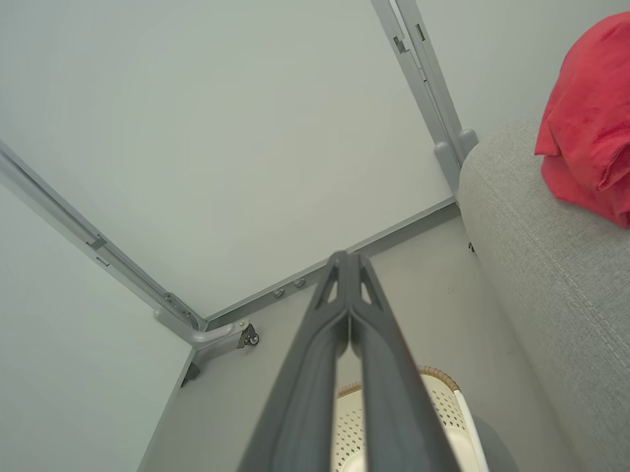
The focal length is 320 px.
Q: how far is pixel [97, 189] from pixel [483, 343] in real life
No need to be exact. Tell me briefly.
A: 104 centimeters or so.
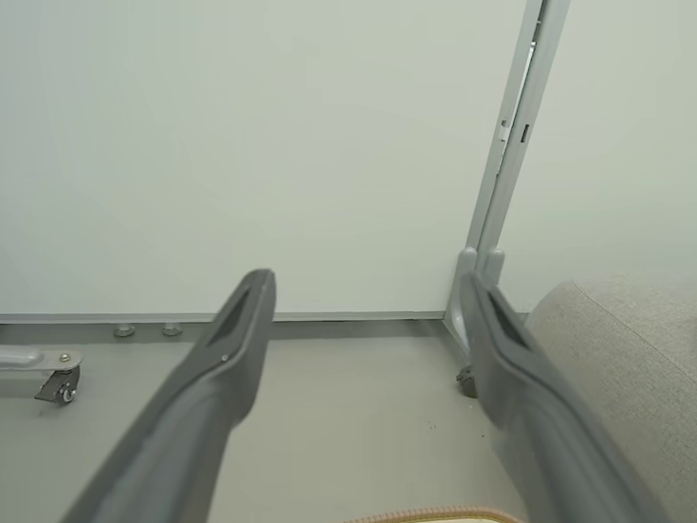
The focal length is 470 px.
Q: how far is pixel [299, 416] from pixel [161, 41] in real life
No need to be exact. Tell me briefly.
A: 64 centimeters or so.
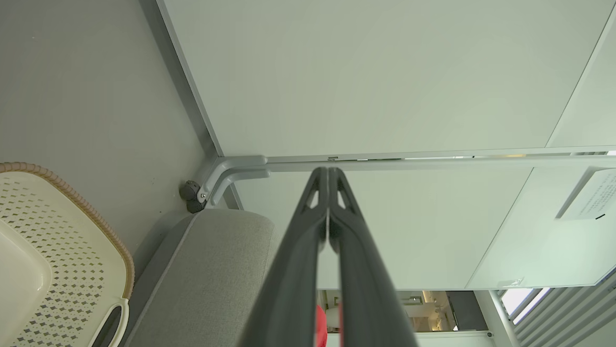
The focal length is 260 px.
Q: how far is pixel [155, 202] from pixel [252, 167] in real life
No need to be exact. Tell me briefly.
A: 35 centimeters or so.
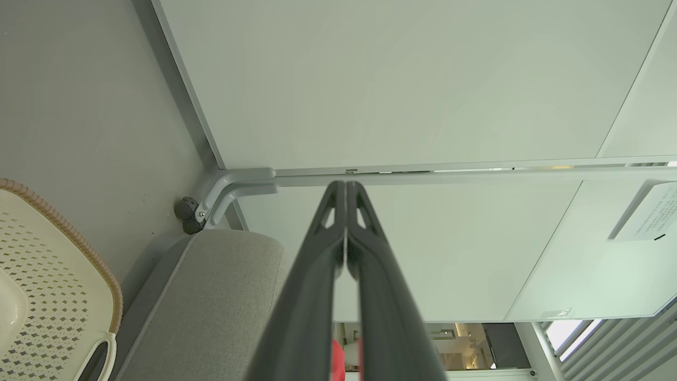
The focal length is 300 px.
Q: how far is pixel [196, 352] from pixel [611, 354] in real life
No need to be exact. Tell me briefly.
A: 351 centimeters or so.
